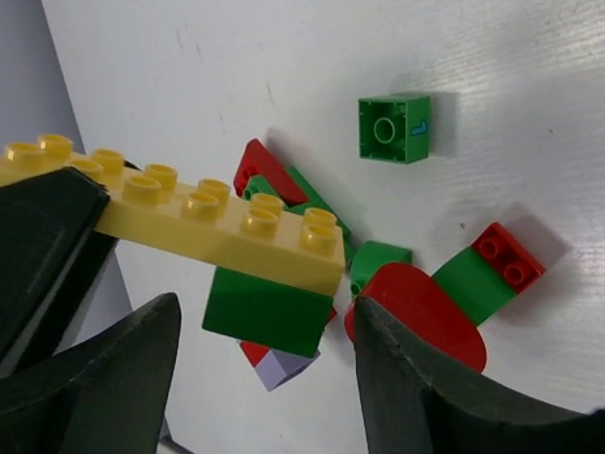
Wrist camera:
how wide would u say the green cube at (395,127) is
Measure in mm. 36 millimetres
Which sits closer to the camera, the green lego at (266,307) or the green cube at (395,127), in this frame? The green lego
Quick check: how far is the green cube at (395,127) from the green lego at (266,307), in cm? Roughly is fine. 16 centimetres
